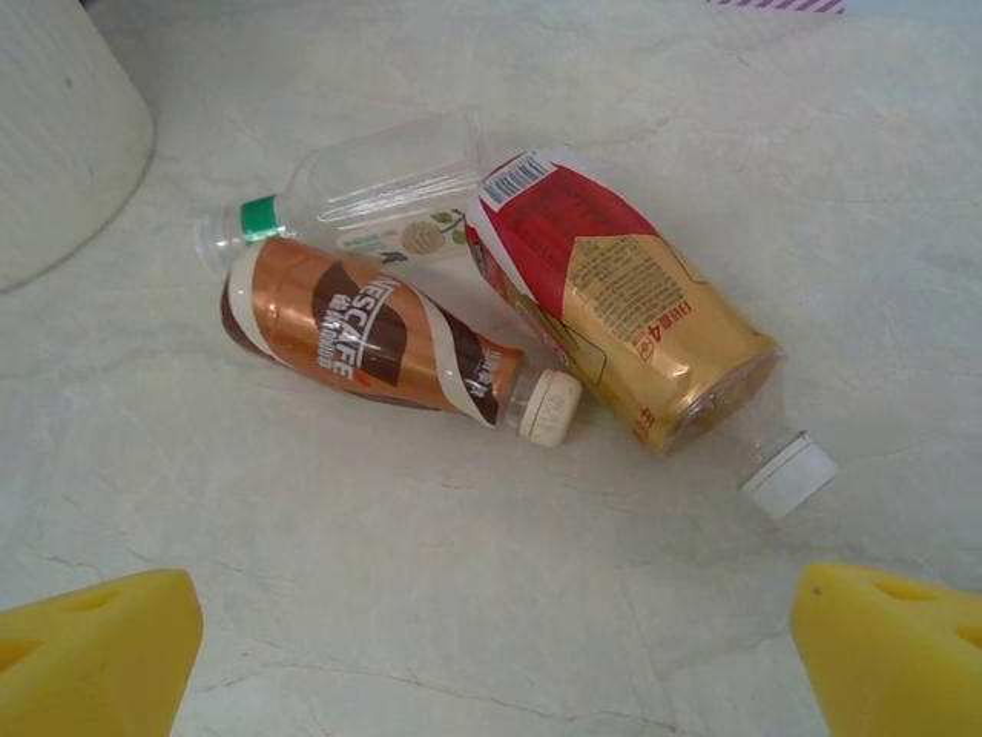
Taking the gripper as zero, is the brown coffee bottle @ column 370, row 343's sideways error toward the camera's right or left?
Left
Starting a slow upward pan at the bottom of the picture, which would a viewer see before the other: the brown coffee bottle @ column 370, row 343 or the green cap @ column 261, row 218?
The brown coffee bottle
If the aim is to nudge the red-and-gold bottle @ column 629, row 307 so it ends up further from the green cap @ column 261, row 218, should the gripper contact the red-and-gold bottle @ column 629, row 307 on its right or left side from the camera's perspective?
Left
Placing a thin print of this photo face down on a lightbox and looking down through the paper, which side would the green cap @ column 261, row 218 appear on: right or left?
Right
